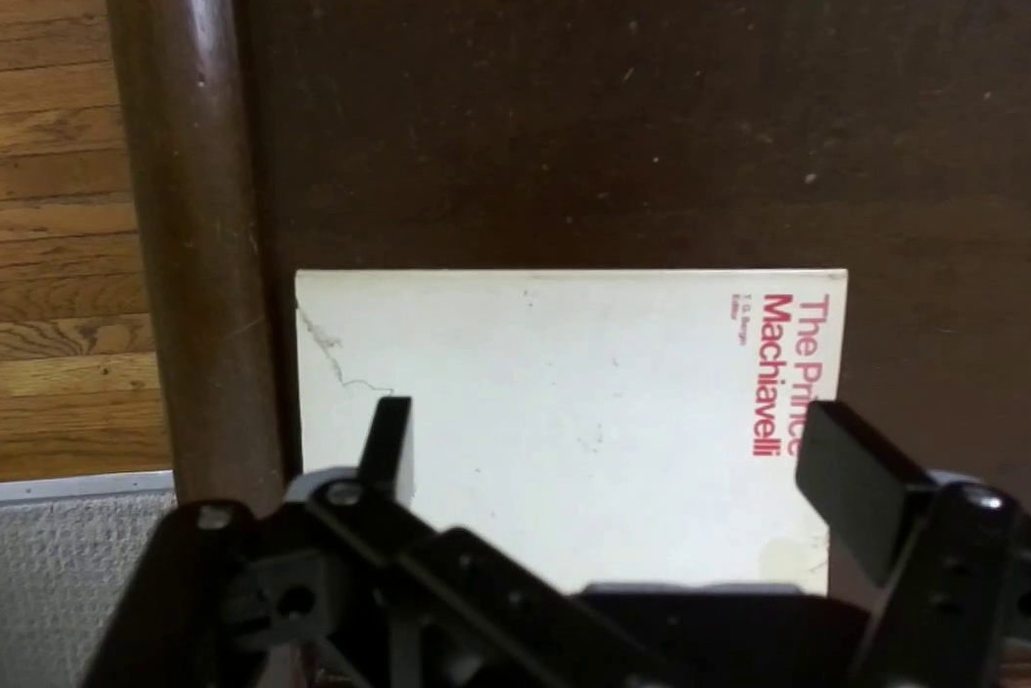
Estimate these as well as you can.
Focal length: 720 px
If a box is put right beside the white book on its right-hand side in the picture, is it horizontally closer to the title than the white book is?
=> yes
If a robot sorting these two by position mixed up its rule and ordered them right-to-left instead of left-to-right, which comes first, the title or the white book?
=> the title
